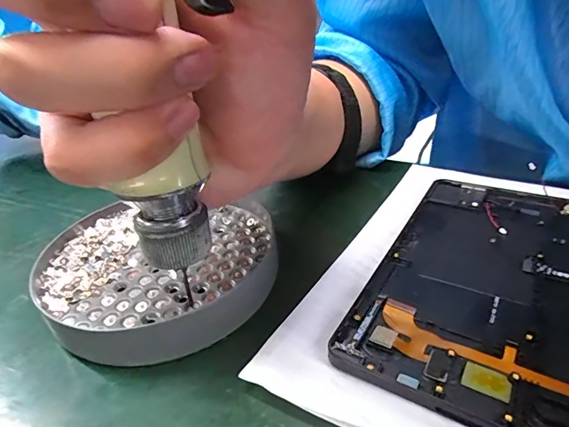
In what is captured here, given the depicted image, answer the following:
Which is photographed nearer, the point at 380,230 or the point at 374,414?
the point at 374,414

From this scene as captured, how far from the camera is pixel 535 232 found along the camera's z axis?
8.13 inches

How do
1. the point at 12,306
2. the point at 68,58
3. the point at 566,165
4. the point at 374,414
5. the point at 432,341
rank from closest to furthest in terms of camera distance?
the point at 68,58
the point at 374,414
the point at 432,341
the point at 12,306
the point at 566,165

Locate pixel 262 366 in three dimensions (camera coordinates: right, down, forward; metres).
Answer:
(-0.008, 0.055, 0.145)

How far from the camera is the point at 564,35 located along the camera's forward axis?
22.1 centimetres

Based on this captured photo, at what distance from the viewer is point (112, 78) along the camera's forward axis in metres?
0.10

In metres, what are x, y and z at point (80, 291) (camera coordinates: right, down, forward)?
(-0.094, 0.036, 0.186)

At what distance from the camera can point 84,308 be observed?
7.03 inches

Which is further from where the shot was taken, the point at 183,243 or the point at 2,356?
the point at 2,356

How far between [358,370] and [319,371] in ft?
0.05

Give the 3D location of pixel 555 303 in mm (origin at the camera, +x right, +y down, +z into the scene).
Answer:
(112, 37, 167)

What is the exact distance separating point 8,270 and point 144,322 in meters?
0.12

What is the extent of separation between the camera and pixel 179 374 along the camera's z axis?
0.515 ft

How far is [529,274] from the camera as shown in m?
0.18

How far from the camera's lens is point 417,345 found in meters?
0.15

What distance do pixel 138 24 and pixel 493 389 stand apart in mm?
155

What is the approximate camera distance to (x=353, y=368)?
144mm

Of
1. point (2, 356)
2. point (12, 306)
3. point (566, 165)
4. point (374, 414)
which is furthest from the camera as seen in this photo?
point (566, 165)

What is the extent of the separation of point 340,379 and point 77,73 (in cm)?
12.3

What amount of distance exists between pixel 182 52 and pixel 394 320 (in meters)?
0.12

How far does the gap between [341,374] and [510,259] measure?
0.10 metres

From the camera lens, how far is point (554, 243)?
0.652 feet

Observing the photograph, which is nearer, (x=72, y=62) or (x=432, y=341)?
(x=72, y=62)
